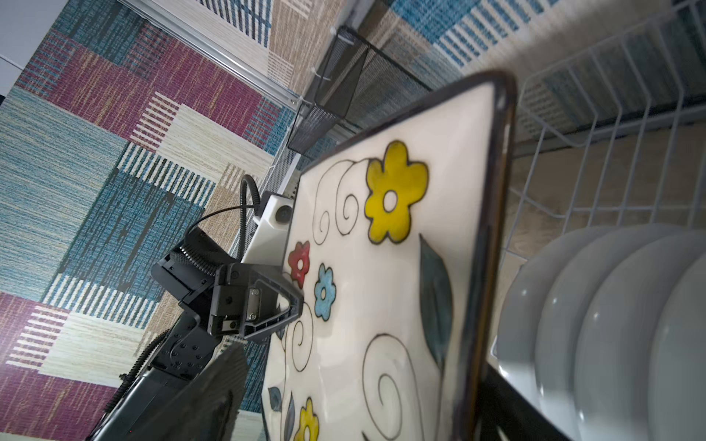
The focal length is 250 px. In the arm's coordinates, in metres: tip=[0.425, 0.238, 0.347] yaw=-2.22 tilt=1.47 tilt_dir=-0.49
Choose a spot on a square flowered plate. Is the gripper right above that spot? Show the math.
Square flowered plate: at (376, 362)
Spot straight below the gripper: (405, 378)
Offset right in the image ≈ -0.017 m
Offset up in the image ≈ 0.013 m
Image right, in the arm's axes = (cos(yaw), sin(yaw)) = (cos(-2.22), sin(-2.22)) = (-0.605, -0.797)
Image up, in the arm's axes = (-sin(yaw), cos(yaw)) = (0.797, -0.605)
Move = offset right · image right + offset up · image up = -0.017 · (-0.605, -0.797) + 0.013 · (0.797, -0.605) = (0.021, 0.006) m
New position = tip + move = (0.425, 0.238) + (0.021, 0.006) = (0.446, 0.244) m
Distance to move = √(0.021² + 0.006²) = 0.022 m
Lined up (within 0.02 m)? 0.022 ≥ 0.02, so no
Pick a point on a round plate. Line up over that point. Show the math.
Round plate: at (614, 348)
Spot straight below the gripper: (405, 378)
Offset right in the image ≈ 0.045 m
Offset up in the image ≈ 0.028 m
Image right, in the arm's axes = (cos(yaw), sin(yaw)) = (cos(-2.22), sin(-2.22)) = (-0.605, -0.797)
Image up, in the arm's axes = (-sin(yaw), cos(yaw)) = (0.797, -0.605)
Move = offset right · image right + offset up · image up = 0.045 · (-0.605, -0.797) + 0.028 · (0.797, -0.605) = (-0.005, -0.053) m
New position = tip + move = (0.425, 0.238) + (-0.005, -0.053) = (0.420, 0.185) m
Distance to move = √((-0.005)² + (-0.053)²) = 0.053 m
Already lined up (within 0.02 m)? 0.053 ≥ 0.02, so no
